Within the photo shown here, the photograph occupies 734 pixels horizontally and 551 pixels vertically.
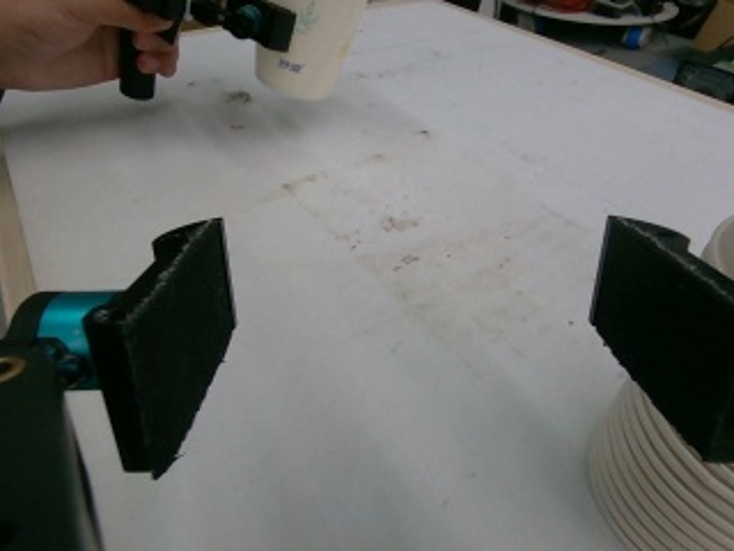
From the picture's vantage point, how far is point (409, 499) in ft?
0.544

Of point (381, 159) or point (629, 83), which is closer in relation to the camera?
point (381, 159)

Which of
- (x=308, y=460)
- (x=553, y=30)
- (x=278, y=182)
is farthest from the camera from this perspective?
(x=553, y=30)

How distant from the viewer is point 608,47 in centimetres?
256.5

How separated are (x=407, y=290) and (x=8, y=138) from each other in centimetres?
30.9

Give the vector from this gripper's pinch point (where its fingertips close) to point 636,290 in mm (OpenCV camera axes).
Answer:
(43, -3, -15)

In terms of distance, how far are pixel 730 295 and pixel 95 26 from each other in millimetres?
353

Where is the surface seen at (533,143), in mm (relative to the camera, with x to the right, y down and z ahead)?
(120, -95, 357)

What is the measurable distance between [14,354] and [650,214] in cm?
31.5

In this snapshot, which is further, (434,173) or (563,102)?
(563,102)

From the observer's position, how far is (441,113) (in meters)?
0.391

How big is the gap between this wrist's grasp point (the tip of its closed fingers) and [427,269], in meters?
0.141

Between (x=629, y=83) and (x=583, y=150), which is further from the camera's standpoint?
(x=629, y=83)

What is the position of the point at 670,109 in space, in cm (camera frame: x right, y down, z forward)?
(25.3, -13.8, 40.8)

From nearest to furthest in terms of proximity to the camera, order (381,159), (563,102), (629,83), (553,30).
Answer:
(381,159), (563,102), (629,83), (553,30)

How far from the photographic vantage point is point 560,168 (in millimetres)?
330

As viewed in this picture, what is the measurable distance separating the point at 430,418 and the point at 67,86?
326 millimetres

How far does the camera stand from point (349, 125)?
1.220 ft

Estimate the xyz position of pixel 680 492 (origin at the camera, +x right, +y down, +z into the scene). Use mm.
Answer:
(84, 58, 131)

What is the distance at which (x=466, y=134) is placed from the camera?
365 millimetres

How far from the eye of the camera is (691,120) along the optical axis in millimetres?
391

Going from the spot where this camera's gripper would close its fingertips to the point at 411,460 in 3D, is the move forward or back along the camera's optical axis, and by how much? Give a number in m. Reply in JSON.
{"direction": "forward", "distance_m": 0.064}

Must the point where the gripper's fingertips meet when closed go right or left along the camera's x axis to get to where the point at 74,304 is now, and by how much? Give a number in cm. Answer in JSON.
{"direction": "left", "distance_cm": 5.7}

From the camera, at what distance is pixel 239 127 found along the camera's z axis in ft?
1.202

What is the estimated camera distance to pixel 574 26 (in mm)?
2764

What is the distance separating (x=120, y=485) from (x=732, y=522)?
181mm

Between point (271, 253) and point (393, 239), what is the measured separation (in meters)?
0.065
